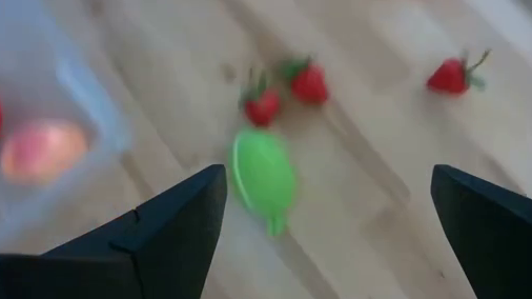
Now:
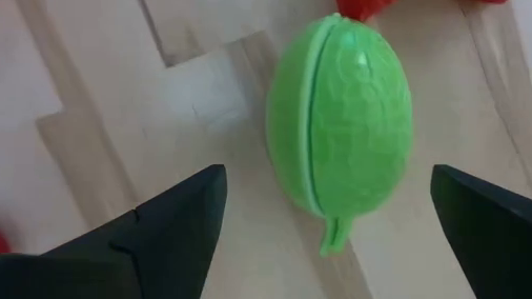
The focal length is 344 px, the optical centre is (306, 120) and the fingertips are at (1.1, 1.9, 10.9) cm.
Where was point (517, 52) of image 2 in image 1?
[347, 120]
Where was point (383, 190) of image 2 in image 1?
[286, 200]
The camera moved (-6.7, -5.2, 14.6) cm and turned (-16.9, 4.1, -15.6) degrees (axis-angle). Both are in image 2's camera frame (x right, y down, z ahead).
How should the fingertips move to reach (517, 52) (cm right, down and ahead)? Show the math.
Match in image 1: (347, 120)
Lens distortion: small
Corrected for the turn = (347, 120) rotated by (16.9, -4.1, 15.6) degrees = (336, 25)
Disparity in x = 336 - 517 = -181 px
Pixels from centre = 336 - 306 = 30 px
Depth = (focal length * move right - pixels from centre * move ahead) / disparity = (344 * (-6.7) - 30 * 14.6) / (-181) = (-2304.8 - 438) / (-181) = -2742.8 / (-181) = 15.2 cm
Right of the camera = (x - centre x) * depth / focal length = (517 - 306) * 15.2 / 344 = 9.3 cm
Down from the camera = (y - centre y) * depth / focal length = (52 - 120) * 15.2 / 344 = -3.0 cm
From the fingertips = (right, down, depth) - fingertips = (9.3, -3.0, 15.2) - (1.1, 1.9, 10.9) = (8.2, -4.9, 4.3) cm
Would closing now pinch that exact spot? no
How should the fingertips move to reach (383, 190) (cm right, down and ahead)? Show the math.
Match in image 1: (286, 200)
Lens distortion: small
Corrected for the turn = (286, 200) rotated by (16.9, -4.1, 15.6) degrees = (255, 87)
Disparity in x = 255 - 383 = -128 px
Pixels from centre = 255 - 306 = -51 px
Depth = (focal length * move right - pixels from centre * move ahead) / disparity = (344 * (-6.7) - (-51) * 14.6) / (-128) = (-2304.8 - (-744.6)) / (-128) = -1560.2 / (-128) = 12.2 cm
Right of the camera = (x - centre x) * depth / focal length = (383 - 306) * 12.2 / 344 = 2.7 cm
Down from the camera = (y - centre y) * depth / focal length = (190 - 120) * 12.2 / 344 = 2.5 cm
From the fingertips = (right, down, depth) - fingertips = (2.7, 2.5, 12.2) - (1.1, 1.9, 10.9) = (1.6, 0.6, 1.3) cm
Would closing now pinch that exact spot? maybe
